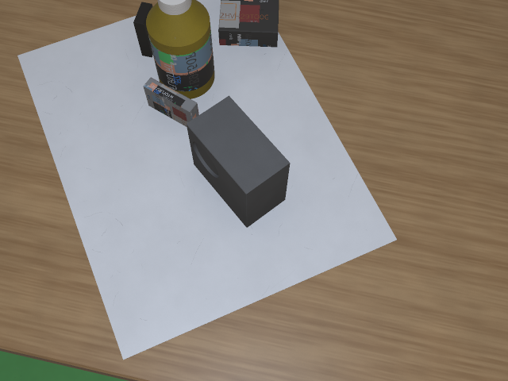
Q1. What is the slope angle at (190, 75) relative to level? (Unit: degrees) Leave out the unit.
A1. 90

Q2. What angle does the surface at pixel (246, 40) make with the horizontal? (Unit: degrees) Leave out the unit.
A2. 90

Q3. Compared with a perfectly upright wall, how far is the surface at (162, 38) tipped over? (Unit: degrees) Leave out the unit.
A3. 33

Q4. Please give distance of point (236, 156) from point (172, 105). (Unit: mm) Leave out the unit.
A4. 116

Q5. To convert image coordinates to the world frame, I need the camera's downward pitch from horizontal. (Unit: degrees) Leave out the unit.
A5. 66

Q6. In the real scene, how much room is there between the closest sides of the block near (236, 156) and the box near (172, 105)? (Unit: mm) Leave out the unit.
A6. 31

